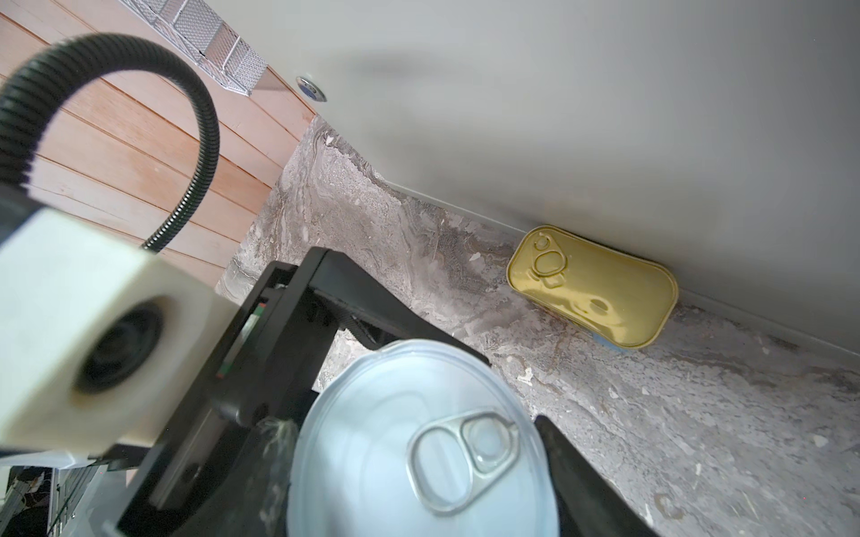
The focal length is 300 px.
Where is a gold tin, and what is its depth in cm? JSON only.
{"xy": [613, 291], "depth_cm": 19.8}
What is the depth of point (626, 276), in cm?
19.7
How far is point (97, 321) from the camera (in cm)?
6.0
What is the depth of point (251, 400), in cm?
10.6
